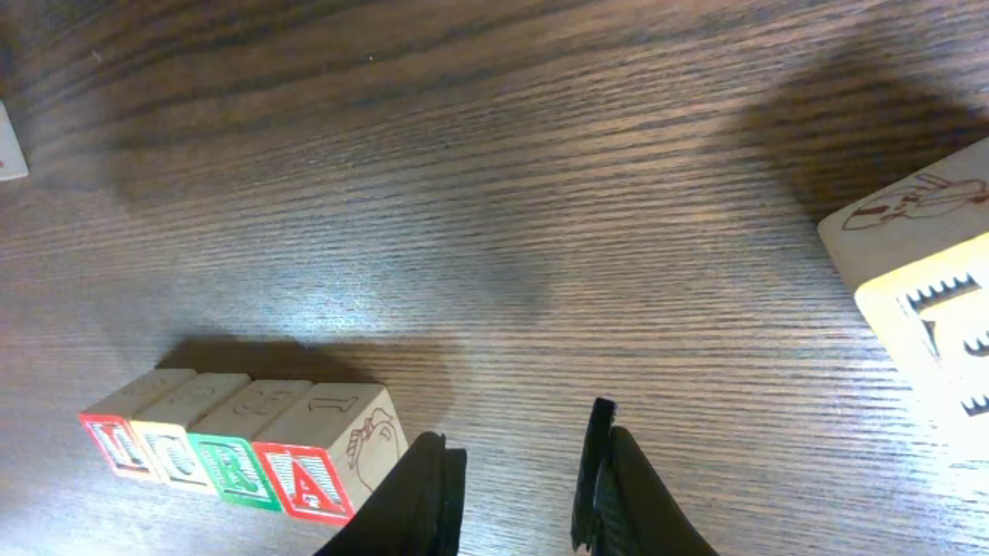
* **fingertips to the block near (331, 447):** 6.1 centimetres
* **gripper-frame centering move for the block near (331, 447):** left by 4.3 centimetres, then down by 2.8 centimetres
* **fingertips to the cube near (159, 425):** 13.1 centimetres
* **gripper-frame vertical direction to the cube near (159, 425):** down
